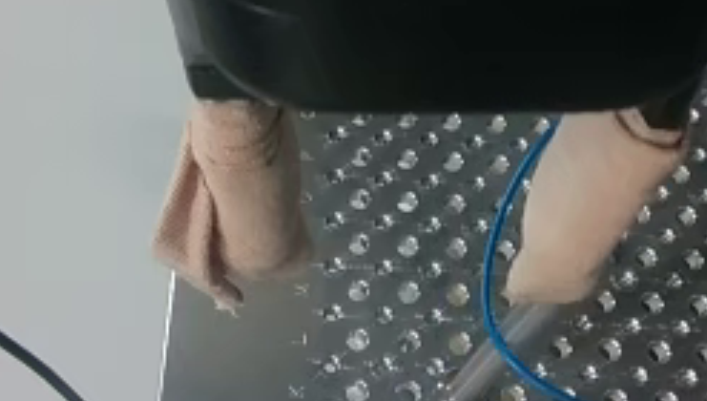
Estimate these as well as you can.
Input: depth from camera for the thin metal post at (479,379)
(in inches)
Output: Approximately 12 inches.
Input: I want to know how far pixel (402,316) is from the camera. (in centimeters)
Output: Around 34 centimeters.
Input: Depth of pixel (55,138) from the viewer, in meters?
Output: Pixel (55,138) sits about 0.37 meters away.
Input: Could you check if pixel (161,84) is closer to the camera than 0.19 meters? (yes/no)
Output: No.
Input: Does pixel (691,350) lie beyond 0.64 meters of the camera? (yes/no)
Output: No.
